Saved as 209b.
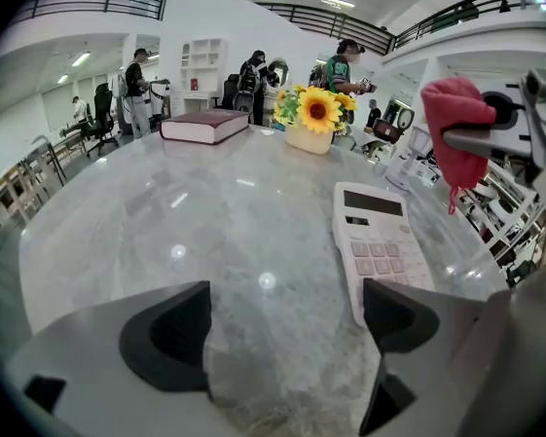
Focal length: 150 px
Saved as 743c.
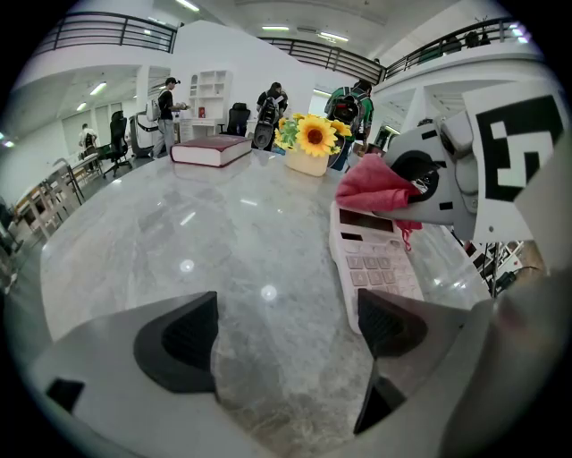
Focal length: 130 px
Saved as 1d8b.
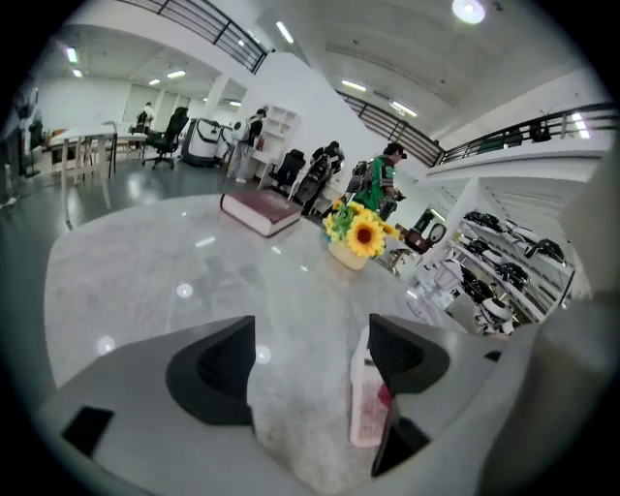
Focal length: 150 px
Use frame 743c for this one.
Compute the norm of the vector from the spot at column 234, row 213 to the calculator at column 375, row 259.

~7.3 inches

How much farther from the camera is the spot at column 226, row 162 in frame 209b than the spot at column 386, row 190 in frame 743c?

4.7 inches

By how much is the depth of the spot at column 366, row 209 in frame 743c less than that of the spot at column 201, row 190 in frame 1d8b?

69.7 inches

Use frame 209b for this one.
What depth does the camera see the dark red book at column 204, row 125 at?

~10.1 inches

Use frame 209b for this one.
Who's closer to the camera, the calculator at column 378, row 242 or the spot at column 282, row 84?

the calculator at column 378, row 242

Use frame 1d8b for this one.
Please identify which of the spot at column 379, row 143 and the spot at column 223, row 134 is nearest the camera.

the spot at column 223, row 134

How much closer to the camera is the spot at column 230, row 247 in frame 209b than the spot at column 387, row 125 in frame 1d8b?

133.6 inches

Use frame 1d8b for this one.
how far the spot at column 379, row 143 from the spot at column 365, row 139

~60.4 inches

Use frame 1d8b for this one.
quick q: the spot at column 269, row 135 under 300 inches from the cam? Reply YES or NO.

YES

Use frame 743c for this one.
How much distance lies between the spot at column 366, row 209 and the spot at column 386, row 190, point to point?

~1.2 inches

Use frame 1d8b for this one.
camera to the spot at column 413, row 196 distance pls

~167.6 inches

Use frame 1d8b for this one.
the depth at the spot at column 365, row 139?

~109.2 inches

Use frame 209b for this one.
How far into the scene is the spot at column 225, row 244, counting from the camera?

~5.2 inches

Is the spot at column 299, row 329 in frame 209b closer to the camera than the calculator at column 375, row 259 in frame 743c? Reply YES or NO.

YES

